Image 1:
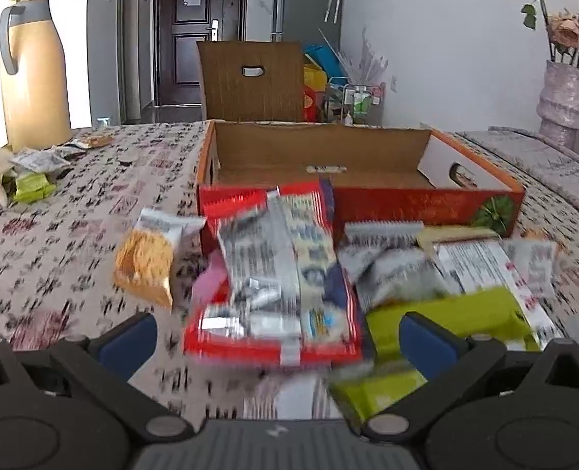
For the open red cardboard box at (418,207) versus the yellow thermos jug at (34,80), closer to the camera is the open red cardboard box.
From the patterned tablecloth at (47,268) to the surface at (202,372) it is 7.3 inches.
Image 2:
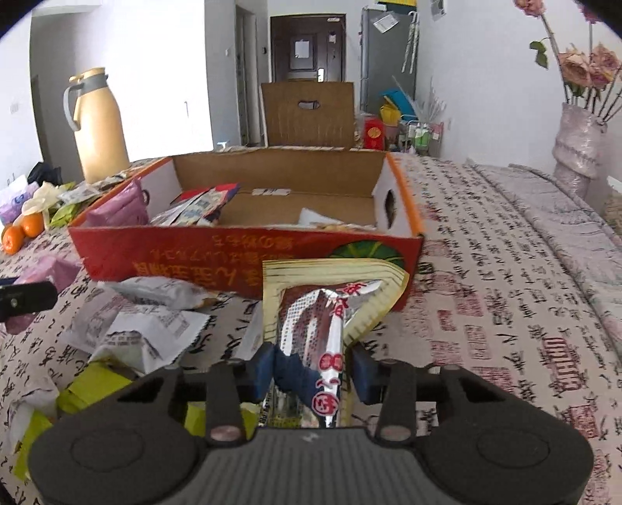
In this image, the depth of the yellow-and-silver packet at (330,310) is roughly 5.1 inches.
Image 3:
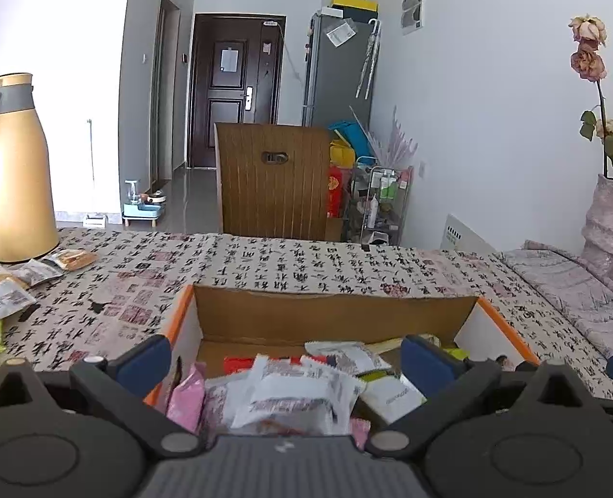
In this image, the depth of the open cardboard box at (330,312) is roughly 14.4 inches.
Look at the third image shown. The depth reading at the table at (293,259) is 23.0 inches.
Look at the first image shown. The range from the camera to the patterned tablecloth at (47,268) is 11.4 inches.
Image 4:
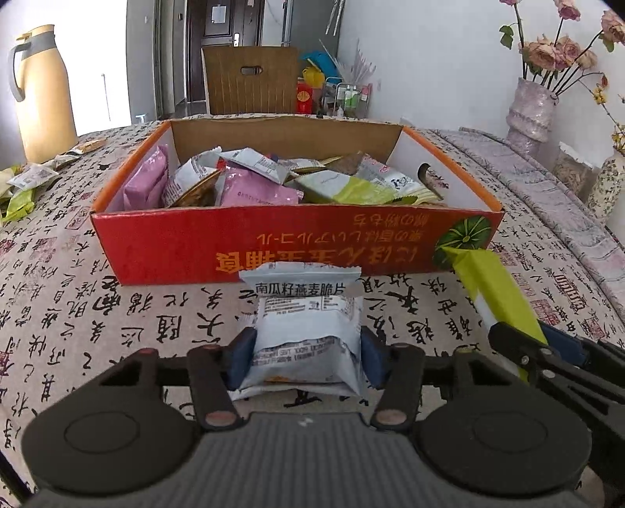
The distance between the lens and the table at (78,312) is 6.8 inches.
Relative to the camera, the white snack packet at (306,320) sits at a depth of 5.2 inches.
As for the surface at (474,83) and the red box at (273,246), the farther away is the surface at (474,83).
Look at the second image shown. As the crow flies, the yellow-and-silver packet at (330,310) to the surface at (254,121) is 158.3 inches.
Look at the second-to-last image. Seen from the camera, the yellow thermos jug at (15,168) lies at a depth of 16.0 inches.
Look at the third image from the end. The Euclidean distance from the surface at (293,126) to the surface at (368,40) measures 81.3 inches.
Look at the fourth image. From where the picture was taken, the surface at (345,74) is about 84.2 inches away.
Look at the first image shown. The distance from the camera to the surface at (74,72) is 88.8 inches.
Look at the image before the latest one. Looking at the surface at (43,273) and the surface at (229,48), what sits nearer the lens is the surface at (43,273).
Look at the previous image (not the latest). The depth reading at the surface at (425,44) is 69.2 inches.
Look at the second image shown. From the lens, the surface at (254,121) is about 135.1 inches away.
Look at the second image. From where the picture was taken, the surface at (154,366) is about 5.3 inches away.
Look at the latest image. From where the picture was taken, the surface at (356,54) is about 76.0 inches away.
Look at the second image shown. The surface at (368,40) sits 80.5 inches from the camera.
